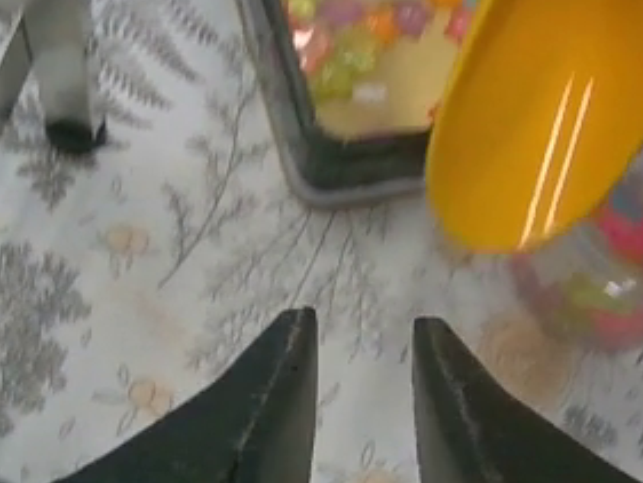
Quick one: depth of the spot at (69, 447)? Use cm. About 31.3 cm.
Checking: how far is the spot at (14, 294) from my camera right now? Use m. It's about 0.332 m away.
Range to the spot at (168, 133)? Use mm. The spot at (168, 133) sits about 368 mm away.
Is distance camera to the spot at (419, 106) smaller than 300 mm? no
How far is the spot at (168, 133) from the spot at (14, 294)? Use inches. Just about 3.4 in.
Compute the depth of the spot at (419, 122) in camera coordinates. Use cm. 38.5 cm from the camera.
